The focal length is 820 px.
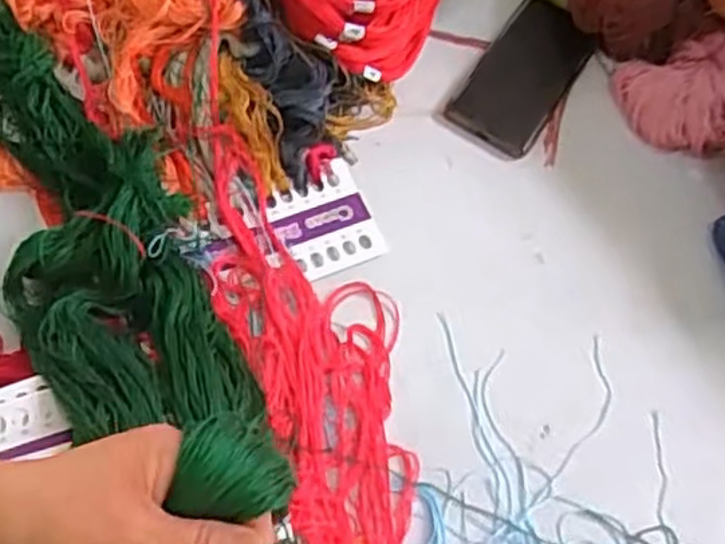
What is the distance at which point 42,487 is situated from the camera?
0.29m

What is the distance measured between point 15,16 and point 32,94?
72 millimetres

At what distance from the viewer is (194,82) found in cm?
59.9

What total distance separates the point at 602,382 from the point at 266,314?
245mm

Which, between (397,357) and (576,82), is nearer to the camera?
(397,357)

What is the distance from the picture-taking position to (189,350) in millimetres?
517

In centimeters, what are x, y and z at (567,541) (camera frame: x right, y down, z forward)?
(12.9, 17.3, 56.1)

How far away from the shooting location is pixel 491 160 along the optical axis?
686mm

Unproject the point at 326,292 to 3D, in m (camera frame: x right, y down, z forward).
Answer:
(-0.028, 0.014, 0.600)

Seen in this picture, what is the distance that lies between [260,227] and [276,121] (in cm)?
8.2

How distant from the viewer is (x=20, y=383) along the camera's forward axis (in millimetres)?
483

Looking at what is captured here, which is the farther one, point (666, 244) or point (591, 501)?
point (666, 244)

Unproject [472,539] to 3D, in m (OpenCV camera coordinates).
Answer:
(0.067, 0.170, 0.549)

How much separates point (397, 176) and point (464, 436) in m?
0.21

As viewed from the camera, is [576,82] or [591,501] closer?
[591,501]

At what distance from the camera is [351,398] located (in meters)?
0.57

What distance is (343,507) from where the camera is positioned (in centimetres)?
53.9

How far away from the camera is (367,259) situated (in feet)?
2.03

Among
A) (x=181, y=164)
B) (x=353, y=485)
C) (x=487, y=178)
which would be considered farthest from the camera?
(x=487, y=178)

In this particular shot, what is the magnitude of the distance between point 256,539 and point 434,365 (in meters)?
0.30

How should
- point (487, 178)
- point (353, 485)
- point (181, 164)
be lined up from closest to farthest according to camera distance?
point (353, 485) < point (181, 164) < point (487, 178)

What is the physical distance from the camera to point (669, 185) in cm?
70.9

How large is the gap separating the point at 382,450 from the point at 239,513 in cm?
24.7
